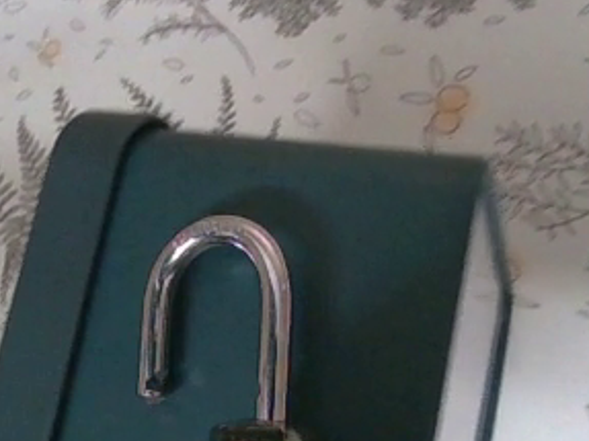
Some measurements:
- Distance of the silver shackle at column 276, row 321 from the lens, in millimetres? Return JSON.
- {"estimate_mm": 109}
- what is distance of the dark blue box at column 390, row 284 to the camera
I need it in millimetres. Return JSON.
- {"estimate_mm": 122}
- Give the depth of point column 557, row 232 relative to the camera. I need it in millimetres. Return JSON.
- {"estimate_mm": 240}
